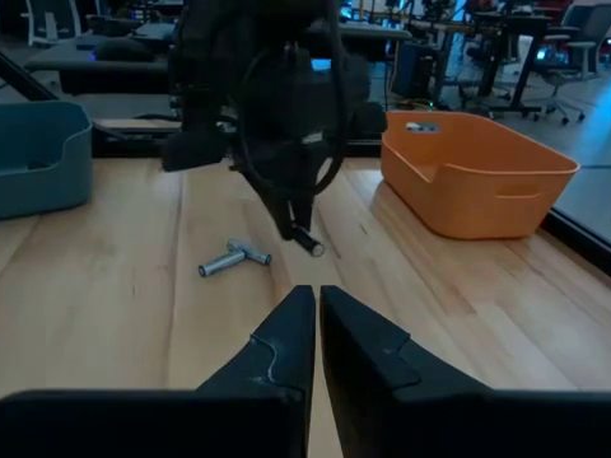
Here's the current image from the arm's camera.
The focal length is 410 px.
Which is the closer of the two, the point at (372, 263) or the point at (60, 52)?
point at (372, 263)
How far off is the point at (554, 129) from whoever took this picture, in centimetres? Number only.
402.2
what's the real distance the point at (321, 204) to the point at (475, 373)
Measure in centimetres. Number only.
24.6
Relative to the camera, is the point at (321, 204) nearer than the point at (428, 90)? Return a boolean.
True
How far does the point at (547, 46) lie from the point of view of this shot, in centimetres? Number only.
409.0
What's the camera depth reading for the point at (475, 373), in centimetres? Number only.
27.5
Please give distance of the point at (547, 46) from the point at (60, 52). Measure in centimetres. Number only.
451.2
